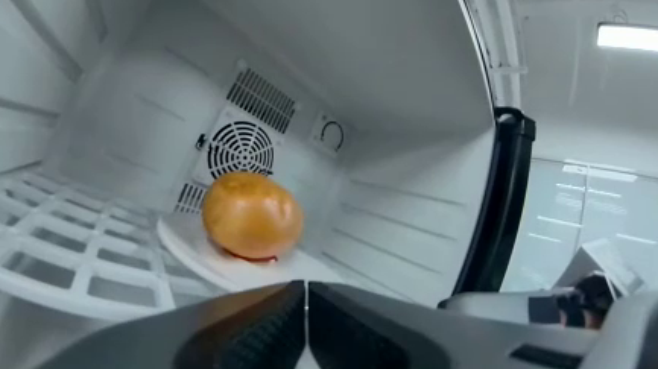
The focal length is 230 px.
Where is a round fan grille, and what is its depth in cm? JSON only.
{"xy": [240, 146], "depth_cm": 25.5}
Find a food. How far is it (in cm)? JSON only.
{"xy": [240, 204], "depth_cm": 14.2}
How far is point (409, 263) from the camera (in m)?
0.250
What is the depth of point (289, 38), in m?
0.231
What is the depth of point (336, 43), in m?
0.216
